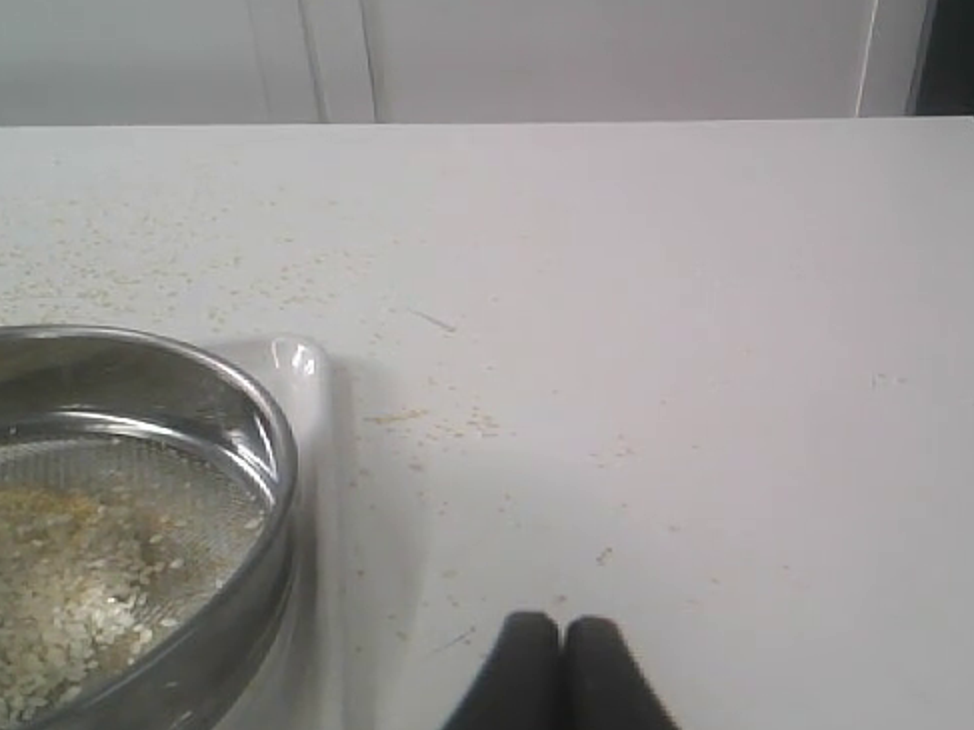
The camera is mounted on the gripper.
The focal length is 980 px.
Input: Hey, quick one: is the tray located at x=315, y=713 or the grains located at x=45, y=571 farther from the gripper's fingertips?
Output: The grains.
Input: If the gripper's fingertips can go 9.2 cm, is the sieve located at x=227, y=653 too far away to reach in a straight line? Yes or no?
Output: Yes.
